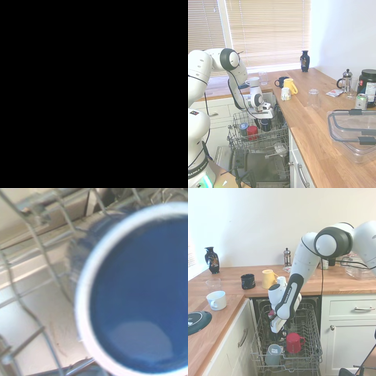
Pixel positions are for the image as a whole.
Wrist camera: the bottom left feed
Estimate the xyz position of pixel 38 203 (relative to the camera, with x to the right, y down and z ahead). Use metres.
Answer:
(-0.058, -0.083, 0.252)

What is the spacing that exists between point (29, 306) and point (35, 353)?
9.8 cm

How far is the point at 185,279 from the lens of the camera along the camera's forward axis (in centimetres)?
11.6

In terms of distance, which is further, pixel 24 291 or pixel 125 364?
pixel 24 291

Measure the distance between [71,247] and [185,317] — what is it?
16.78 inches

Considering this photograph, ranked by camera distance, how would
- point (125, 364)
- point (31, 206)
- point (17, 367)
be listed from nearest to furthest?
1. point (125, 364)
2. point (31, 206)
3. point (17, 367)

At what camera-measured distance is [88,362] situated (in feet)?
0.691

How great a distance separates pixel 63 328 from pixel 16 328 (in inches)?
3.74

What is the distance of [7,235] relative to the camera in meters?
0.549

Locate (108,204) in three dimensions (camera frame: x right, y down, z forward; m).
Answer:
(0.034, -0.177, 0.537)

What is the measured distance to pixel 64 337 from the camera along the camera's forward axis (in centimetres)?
51.3

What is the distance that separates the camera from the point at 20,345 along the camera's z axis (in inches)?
19.19

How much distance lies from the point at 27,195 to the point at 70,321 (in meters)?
0.267

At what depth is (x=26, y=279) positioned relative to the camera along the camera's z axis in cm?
50.1

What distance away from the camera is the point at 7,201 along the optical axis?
0.429 m

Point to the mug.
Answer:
[152, 290]

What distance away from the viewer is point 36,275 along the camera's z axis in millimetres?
507

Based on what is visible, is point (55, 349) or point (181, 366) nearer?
point (181, 366)
